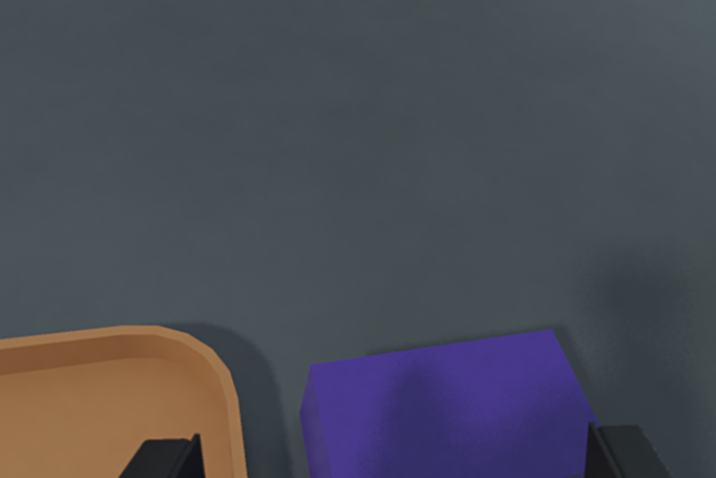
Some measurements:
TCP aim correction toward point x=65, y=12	7.9 inches left, then 3.7 inches up
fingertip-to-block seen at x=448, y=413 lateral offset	0.6 inches right
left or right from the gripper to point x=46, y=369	Left
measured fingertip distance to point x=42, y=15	14.5 inches
